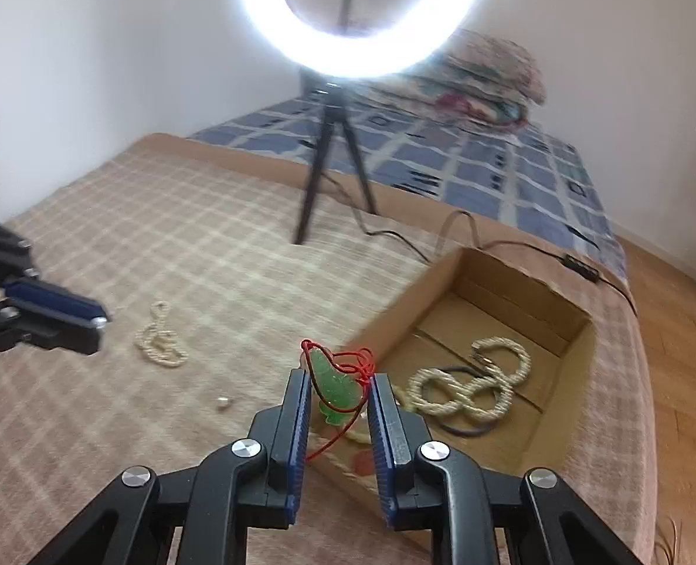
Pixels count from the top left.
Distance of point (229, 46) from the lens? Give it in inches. It's 30.0 inches away.
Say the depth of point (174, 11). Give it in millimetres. About 559 millimetres from the camera.
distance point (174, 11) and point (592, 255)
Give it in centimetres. I'd say 98.7 centimetres.
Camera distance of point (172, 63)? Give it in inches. Approximately 25.0 inches.
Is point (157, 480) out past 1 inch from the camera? yep
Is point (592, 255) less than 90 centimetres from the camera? yep
